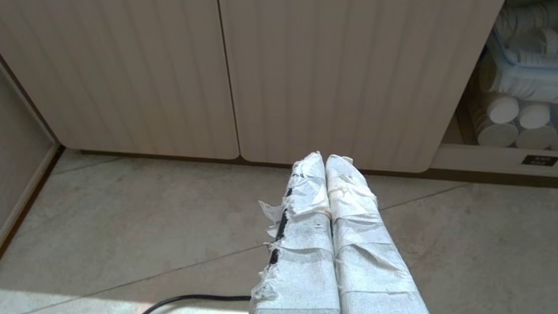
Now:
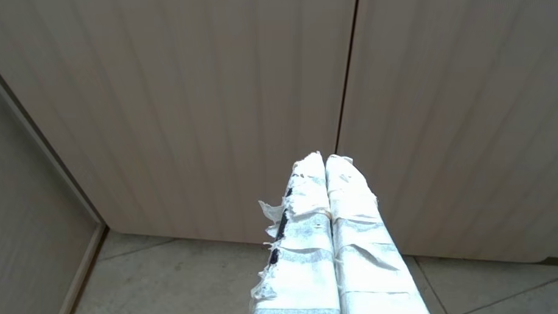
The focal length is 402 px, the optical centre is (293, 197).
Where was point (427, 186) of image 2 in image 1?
[308, 88]
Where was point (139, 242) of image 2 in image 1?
[89, 160]
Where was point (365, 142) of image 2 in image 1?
[245, 42]
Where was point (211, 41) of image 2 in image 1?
out of view
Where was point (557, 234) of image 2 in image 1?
[429, 138]
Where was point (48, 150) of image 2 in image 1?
[1, 62]
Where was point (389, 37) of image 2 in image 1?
out of view
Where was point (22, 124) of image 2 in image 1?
out of view
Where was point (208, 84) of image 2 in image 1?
out of view
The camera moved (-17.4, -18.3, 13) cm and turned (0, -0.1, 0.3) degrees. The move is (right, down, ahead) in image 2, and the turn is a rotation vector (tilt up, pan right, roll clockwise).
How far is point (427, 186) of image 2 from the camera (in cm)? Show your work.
Match in image 1: (308, 88)
Lens distortion: small
Corrected for the turn = (308, 88) rotated by (0, 0.1, -0.3) degrees = (308, 88)
Shift in x = 308 − 427 = -119 px
Pixels from centre = 308 − 293 = 15 px
Depth = (focal length × move right − pixels from centre × move ahead) ÷ shift = (402 × (-17.4) − 15 × 13) ÷ (-119) = (-6994.8 − 195) ÷ (-119) = -7189.8 ÷ (-119) = 60.4 cm
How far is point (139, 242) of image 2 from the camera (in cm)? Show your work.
Match in image 1: (89, 160)
Lens distortion: small
Corrected for the turn = (89, 160) rotated by (0, 0.1, -0.3) degrees = (90, 161)
Shift in y = 161 − 242 = -81 px
Pixels from centre = 161 − 197 = -36 px
Depth = (focal length × move down − pixels from centre × move ahead) ÷ shift = (402 × (-18.3) − (-36) × 13) ÷ (-81) = (-7356.6 − (-468)) ÷ (-81) = -6888.6 ÷ (-81) = 85.0 cm
